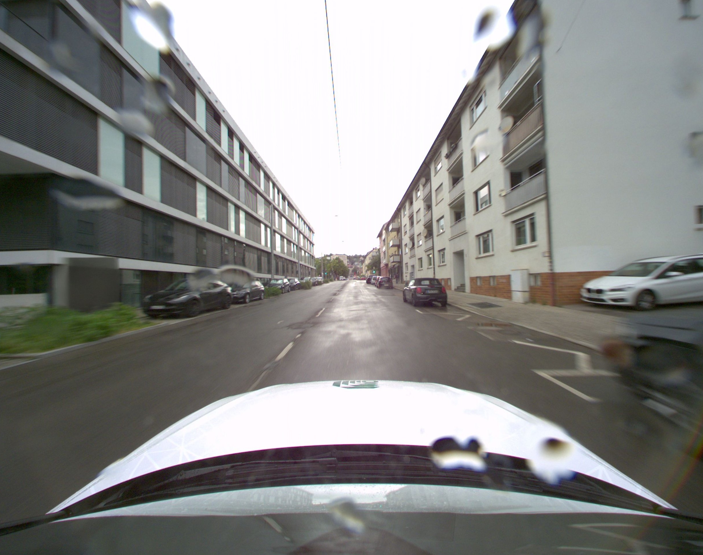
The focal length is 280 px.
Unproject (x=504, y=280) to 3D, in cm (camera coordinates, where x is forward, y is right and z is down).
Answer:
(1440, 790, 17)

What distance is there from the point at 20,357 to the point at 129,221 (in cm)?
1140

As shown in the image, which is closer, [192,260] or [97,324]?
[97,324]

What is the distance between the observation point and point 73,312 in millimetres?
8130

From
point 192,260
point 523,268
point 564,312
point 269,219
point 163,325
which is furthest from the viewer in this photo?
point 269,219

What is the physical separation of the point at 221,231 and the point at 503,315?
2307cm

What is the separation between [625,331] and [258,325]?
8.60 m

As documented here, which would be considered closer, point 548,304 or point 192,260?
point 548,304

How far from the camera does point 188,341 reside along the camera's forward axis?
695cm

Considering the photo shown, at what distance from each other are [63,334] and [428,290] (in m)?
13.0

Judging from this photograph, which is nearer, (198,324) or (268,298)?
(198,324)

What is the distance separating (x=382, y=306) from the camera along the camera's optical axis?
45.3 feet

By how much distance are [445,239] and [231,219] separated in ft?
66.3

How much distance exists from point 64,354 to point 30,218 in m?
9.16

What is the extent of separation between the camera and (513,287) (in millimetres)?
12897

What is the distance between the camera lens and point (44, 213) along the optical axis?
36.5 feet

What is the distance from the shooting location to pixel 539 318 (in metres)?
8.58

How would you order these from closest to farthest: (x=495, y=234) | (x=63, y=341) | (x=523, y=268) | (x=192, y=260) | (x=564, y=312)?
1. (x=63, y=341)
2. (x=564, y=312)
3. (x=523, y=268)
4. (x=495, y=234)
5. (x=192, y=260)

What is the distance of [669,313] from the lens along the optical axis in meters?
2.59

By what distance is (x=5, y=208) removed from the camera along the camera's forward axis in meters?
11.2

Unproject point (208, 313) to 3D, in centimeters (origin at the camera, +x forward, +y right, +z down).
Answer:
(1282, -654, 161)

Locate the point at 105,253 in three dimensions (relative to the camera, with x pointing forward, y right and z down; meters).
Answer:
(13.40, -11.79, -1.13)

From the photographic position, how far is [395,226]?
44.8 metres
